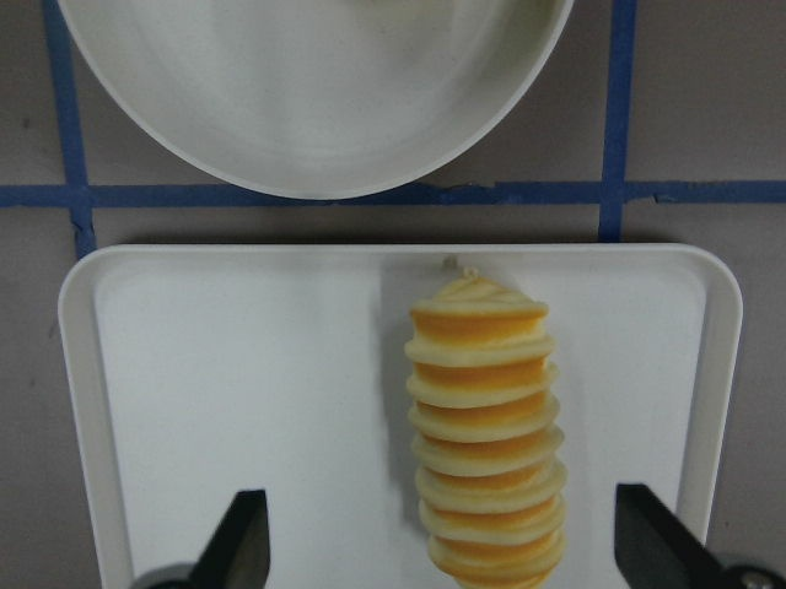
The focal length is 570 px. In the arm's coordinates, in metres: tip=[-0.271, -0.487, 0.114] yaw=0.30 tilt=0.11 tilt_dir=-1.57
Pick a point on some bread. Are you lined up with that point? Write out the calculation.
Bread: pixel (482, 430)
Where the gripper would land: (431, 398)
Gap right in the image ≈ 0.020 m
Gap up in the image ≈ -0.013 m
Image right, in the arm's axes = (cos(yaw), sin(yaw)) = (cos(0.30), sin(0.30)) = (0.955, 0.296)
Image up, in the arm's axes = (-sin(yaw), cos(yaw)) = (-0.296, 0.955)
Move = gap right · image right + gap up · image up = 0.020 · (0.955, 0.296) + (-0.013) · (-0.296, 0.955) = (0.023, -0.006) m
Goal = tip + move = (-0.271, -0.487) + (0.023, -0.006) = (-0.248, -0.493) m
Distance to move = √(0.023² + (-0.006)²) = 0.024 m
Lined up (within 0.02 m)? 0.024 ≥ 0.02, so no
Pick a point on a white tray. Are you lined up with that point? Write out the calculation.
White tray: pixel (247, 369)
Where the gripper would land: (431, 398)
Gap right in the image ≈ -0.088 m
Gap up in the image ≈ 0.000 m
Image right, in the arm's axes = (cos(yaw), sin(yaw)) = (cos(0.30), sin(0.30)) = (0.955, 0.296)
Image up, in the arm's axes = (-sin(yaw), cos(yaw)) = (-0.296, 0.955)
Move = gap right · image right + gap up · image up = -0.088 · (0.955, 0.296) + 0.000 · (-0.296, 0.955) = (-0.084, -0.026) m
Goal = tip + move = (-0.271, -0.487) + (-0.084, -0.026) = (-0.355, -0.513) m
Distance to move = √((-0.084)² + (-0.026)²) = 0.088 m
Lined up (within 0.02 m)? 0.088 ≥ 0.02, so no
